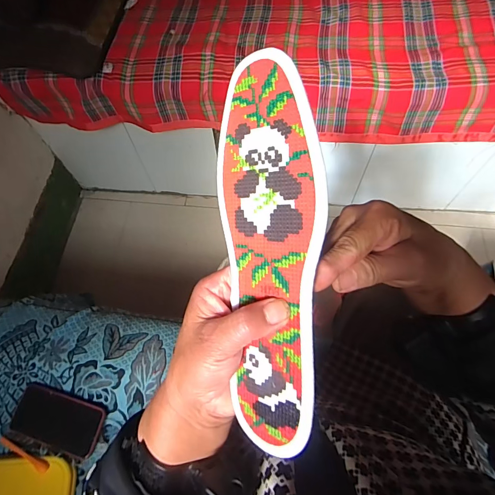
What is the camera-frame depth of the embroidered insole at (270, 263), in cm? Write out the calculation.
Opposite edges: (273, 49), (270, 455)
True size across the line of sight ≈ 24.8 cm
Size in the image = √((273 − 270)² + (455 − 49)²) = 406 px
Focal length ≈ 340 px
Depth = focal length × true size / size in the image = 340 × 24.8 / 406 = 20.8 cm
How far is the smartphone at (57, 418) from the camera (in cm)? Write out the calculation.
Opposite edges: (15, 409), (99, 436)
True size across the line of sight ≈ 15.4 cm
Size in the image = √((99 − 15)² + (436 − 409)²) = 88 px
Depth = focal length × true size / size in the image = 340 × 15.4 / 88 = 59.5 cm
